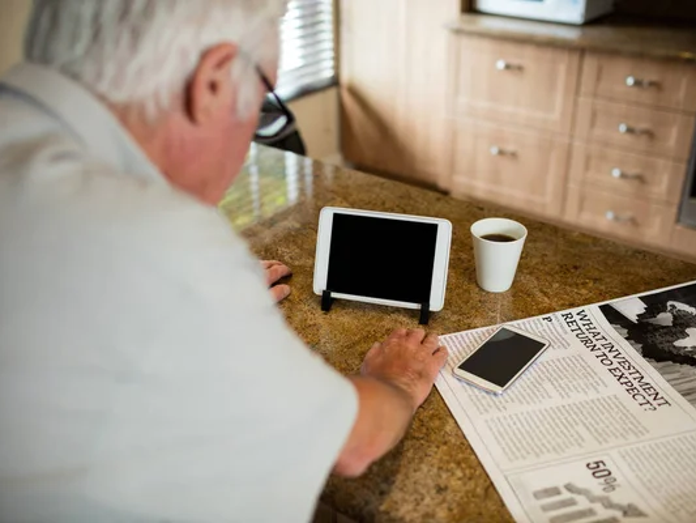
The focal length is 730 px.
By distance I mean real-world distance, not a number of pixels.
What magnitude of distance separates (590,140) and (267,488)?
252 cm

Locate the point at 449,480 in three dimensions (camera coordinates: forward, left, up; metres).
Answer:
(0.87, -0.12, -0.26)

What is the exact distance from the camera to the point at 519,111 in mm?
3060

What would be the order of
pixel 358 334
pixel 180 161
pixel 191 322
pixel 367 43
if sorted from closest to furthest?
pixel 191 322
pixel 180 161
pixel 358 334
pixel 367 43

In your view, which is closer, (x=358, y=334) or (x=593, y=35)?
(x=358, y=334)

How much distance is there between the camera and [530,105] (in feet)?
9.87

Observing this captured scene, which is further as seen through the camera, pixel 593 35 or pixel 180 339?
pixel 593 35

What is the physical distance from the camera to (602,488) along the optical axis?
33.1 inches

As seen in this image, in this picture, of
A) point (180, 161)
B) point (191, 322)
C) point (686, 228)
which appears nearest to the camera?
point (191, 322)

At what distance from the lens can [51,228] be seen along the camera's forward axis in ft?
2.10

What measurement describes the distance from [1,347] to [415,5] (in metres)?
2.94

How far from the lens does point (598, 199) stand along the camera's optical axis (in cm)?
299

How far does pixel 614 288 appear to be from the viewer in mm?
1231

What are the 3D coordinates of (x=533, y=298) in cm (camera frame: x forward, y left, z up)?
(121, -31, -6)

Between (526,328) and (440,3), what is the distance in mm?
2397

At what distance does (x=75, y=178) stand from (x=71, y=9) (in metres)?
0.18

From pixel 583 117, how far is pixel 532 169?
333 mm

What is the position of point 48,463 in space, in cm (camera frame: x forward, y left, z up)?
(67, 28, -19)

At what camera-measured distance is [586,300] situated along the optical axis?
1199 mm

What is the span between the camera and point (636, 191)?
2.87 m

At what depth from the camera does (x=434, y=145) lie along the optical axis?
3465 mm

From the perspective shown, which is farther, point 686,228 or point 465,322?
point 686,228

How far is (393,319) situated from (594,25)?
2.27 m
